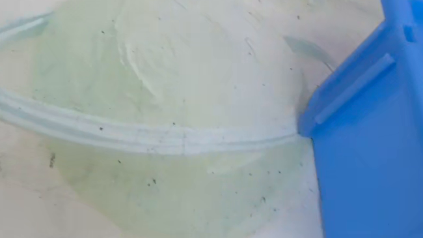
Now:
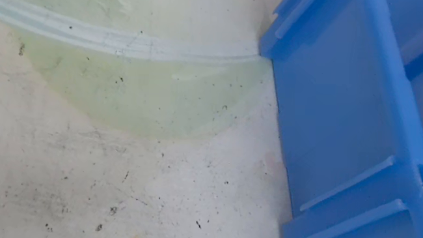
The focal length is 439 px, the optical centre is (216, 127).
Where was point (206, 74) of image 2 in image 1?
[242, 163]
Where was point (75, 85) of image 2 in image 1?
[107, 193]
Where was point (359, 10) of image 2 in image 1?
[409, 117]
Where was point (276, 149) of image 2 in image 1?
out of view
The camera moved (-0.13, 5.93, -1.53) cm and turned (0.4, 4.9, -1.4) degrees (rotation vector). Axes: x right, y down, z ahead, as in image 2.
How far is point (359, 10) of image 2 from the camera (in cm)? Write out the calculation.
Match in image 1: (409, 117)
Lens distortion: small, but non-square pixels can throw off triangulation
Depth by eye: about 24.2 cm
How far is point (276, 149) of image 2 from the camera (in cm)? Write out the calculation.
Match in image 1: out of view, so can't triangulate
Depth by eye: about 30.7 cm
